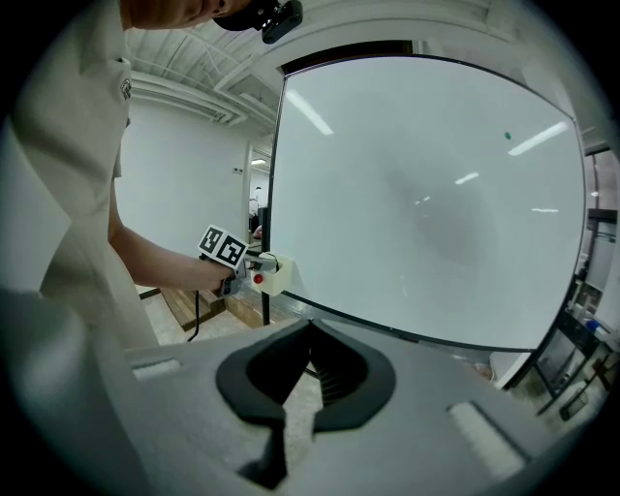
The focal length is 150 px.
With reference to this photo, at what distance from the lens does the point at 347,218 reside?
394mm

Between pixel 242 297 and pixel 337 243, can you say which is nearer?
pixel 337 243

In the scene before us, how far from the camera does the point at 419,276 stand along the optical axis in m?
0.327

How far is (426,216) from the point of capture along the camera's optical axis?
0.298 meters

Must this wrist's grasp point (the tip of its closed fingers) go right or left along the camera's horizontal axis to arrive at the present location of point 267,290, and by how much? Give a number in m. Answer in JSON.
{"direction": "left", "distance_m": 0.133}

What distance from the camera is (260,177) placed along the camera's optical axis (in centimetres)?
314.4

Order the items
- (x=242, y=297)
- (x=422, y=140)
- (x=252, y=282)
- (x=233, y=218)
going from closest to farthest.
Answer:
1. (x=422, y=140)
2. (x=252, y=282)
3. (x=242, y=297)
4. (x=233, y=218)

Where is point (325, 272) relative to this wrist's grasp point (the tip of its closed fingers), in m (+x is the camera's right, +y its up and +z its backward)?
(0.054, -0.026, -0.349)

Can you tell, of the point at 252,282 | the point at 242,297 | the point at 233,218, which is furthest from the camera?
the point at 233,218

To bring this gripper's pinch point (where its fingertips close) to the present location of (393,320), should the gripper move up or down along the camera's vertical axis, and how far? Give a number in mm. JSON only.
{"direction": "down", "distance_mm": 162}

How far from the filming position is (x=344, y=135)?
13.75 inches

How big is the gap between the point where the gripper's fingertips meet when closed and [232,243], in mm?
249

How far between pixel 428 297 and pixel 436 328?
0.365 feet

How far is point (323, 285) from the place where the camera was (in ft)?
1.540

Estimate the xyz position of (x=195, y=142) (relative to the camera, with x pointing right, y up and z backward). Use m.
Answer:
(-1.670, 1.516, -1.510)

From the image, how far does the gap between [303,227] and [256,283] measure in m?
0.237

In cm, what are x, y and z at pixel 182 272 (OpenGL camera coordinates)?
(-25.9, -5.0, -23.8)

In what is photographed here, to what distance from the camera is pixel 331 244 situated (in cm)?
43.0

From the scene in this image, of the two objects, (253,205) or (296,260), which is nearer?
(296,260)

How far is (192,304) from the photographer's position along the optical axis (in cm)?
130.5

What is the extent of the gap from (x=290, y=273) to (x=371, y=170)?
1.357 feet

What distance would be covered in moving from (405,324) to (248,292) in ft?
4.725

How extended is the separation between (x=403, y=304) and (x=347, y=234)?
0.839ft

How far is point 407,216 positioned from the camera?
320mm

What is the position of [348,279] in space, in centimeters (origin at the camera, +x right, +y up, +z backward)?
(11.1, -9.5, -42.4)

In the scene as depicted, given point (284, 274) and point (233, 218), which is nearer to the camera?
point (284, 274)

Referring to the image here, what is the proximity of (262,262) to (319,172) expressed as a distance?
0.304m
